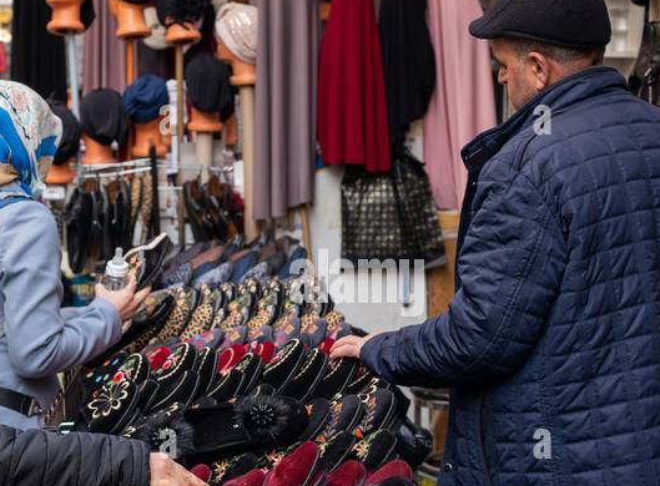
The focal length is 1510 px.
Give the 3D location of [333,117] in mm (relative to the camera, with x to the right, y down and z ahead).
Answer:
(16, -509, 6192)

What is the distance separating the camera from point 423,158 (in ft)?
20.8

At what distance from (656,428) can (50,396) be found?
1.52 m

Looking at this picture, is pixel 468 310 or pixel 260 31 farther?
pixel 260 31

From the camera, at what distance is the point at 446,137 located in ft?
20.6

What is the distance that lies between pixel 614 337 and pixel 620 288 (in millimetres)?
97

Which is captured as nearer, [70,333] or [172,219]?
[70,333]

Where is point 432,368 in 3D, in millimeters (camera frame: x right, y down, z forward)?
(206, 252, 3022)

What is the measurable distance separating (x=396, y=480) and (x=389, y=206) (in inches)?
142

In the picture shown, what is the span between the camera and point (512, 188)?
2984 millimetres

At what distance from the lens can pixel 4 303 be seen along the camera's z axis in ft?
11.6

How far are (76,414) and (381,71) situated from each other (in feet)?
9.26

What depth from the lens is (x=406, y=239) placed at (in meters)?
6.30

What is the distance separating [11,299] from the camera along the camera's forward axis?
349 centimetres

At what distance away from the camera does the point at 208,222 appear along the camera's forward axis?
6.33m

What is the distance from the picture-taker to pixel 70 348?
3532 millimetres

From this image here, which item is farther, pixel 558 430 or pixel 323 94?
pixel 323 94

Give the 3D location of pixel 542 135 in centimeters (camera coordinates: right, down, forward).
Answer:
(43, -22, 304)

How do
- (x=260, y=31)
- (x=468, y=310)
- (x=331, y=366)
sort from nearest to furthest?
(x=468, y=310)
(x=331, y=366)
(x=260, y=31)

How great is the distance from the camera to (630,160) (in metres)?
3.01

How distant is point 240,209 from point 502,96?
4.14 feet

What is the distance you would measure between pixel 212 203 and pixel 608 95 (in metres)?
3.41

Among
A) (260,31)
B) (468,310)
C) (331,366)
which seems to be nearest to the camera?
(468,310)
